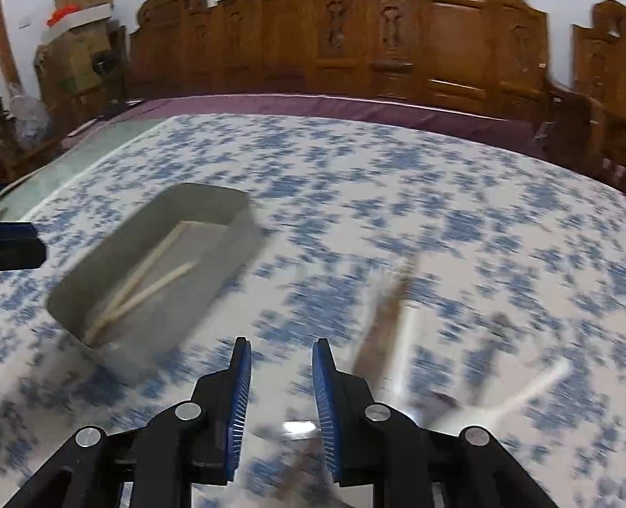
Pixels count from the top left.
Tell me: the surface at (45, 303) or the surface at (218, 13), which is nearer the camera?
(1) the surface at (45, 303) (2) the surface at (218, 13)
1
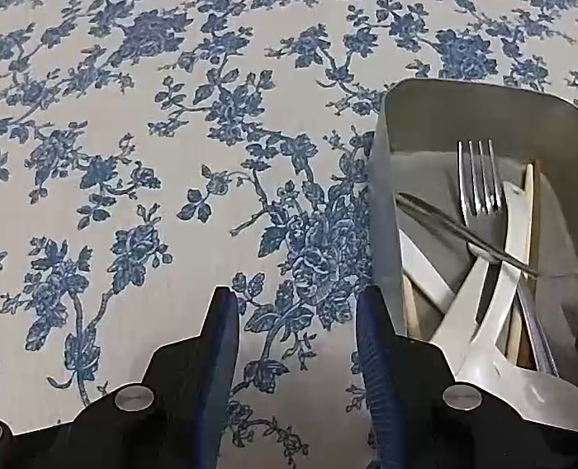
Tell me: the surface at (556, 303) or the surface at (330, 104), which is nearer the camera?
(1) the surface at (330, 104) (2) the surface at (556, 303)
2
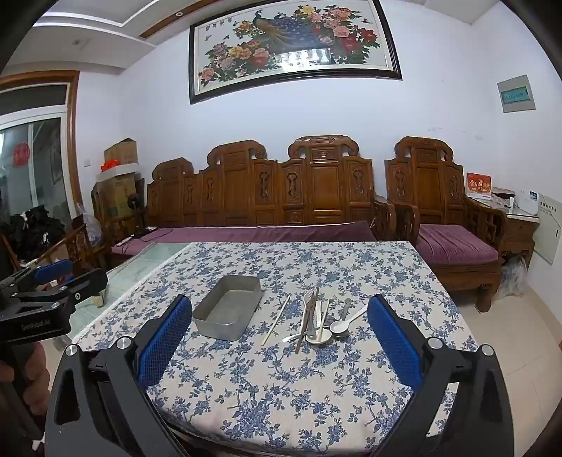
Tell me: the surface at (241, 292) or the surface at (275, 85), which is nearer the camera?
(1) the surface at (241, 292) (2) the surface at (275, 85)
1
